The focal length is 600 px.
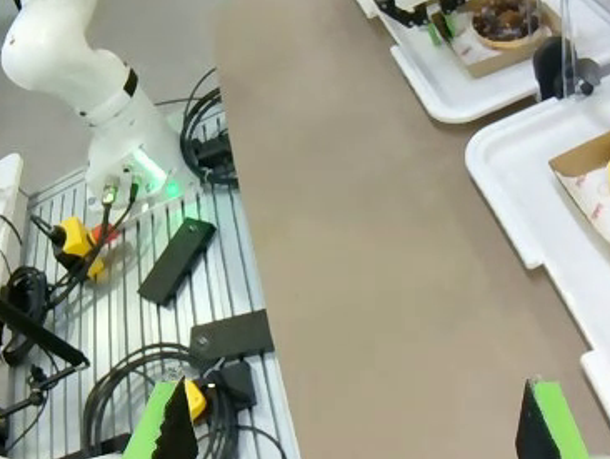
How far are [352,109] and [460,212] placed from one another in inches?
9.13

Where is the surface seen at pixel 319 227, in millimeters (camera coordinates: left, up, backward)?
(-16, 2, -672)

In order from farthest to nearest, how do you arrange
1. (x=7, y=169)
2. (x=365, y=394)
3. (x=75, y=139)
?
(x=75, y=139), (x=7, y=169), (x=365, y=394)

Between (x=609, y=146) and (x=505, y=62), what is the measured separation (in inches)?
7.84

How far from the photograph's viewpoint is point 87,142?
8.765ft

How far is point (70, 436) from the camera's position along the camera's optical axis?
79.7cm

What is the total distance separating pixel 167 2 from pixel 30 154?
43.70 inches

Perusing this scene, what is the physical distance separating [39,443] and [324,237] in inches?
21.48

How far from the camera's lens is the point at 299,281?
2.093ft

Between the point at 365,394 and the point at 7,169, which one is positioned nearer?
the point at 365,394

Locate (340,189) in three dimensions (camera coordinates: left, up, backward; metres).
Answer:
(-0.041, 0.046, -0.691)

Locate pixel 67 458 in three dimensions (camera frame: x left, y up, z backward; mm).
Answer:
(336, -321, -767)

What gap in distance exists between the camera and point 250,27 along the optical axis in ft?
3.23

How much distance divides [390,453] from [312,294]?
0.19m

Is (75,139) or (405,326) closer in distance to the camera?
(405,326)

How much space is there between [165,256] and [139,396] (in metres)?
0.23

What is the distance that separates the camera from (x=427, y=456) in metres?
0.48

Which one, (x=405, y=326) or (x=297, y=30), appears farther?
(x=297, y=30)

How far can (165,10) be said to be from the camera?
3081 millimetres

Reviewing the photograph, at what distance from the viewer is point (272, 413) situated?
716 mm

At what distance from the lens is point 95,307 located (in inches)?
37.00

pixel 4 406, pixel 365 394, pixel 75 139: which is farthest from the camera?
pixel 75 139

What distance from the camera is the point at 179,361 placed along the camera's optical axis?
30.88 inches
